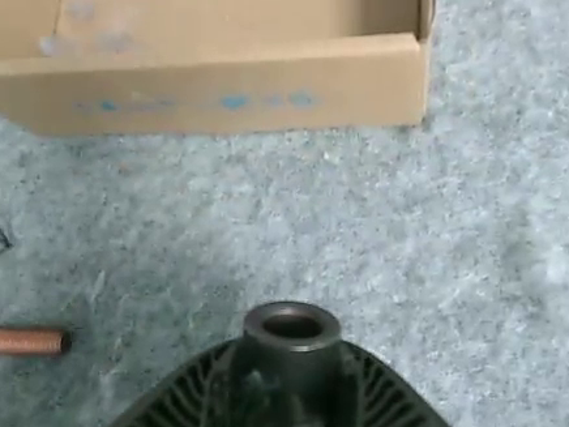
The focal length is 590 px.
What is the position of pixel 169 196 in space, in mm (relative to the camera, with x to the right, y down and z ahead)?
(-43, -6, 221)

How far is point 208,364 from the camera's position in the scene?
0.11m

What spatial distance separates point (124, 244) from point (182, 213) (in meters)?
0.02

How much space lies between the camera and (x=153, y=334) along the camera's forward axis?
20.8cm

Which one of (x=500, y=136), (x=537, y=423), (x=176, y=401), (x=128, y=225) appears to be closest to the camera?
(x=176, y=401)

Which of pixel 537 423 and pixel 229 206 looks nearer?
pixel 537 423

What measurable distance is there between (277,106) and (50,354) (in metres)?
0.12

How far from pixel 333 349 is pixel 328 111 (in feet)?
0.35

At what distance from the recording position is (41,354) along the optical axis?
214mm

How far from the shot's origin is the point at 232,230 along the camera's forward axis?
21.2 cm

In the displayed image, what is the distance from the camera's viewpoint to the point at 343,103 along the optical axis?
19.3 centimetres

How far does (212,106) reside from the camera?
20.1cm

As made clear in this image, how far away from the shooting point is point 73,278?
221mm

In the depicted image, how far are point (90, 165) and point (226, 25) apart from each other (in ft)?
0.24

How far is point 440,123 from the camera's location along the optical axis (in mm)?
204

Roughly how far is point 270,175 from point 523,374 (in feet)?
0.35

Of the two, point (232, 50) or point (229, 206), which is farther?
point (229, 206)

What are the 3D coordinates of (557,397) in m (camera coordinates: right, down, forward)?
(0.083, 0.056, 0.172)

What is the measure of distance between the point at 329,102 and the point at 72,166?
4.20 inches

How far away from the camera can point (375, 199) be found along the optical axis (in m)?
0.20

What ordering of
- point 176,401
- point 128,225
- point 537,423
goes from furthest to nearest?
point 128,225 → point 537,423 → point 176,401

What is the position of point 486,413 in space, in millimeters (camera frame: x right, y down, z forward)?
(62, 62, 176)
